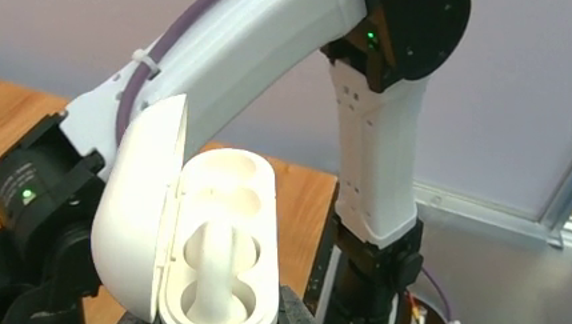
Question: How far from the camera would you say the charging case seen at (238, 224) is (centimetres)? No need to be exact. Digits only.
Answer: 12

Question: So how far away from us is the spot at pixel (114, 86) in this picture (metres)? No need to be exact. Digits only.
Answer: 0.32

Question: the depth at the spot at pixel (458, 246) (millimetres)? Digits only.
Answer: 806

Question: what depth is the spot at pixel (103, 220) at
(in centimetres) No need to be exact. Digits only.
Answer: 10

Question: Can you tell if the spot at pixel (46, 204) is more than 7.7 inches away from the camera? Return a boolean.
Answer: True

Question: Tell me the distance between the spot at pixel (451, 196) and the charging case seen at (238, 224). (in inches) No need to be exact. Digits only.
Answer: 32

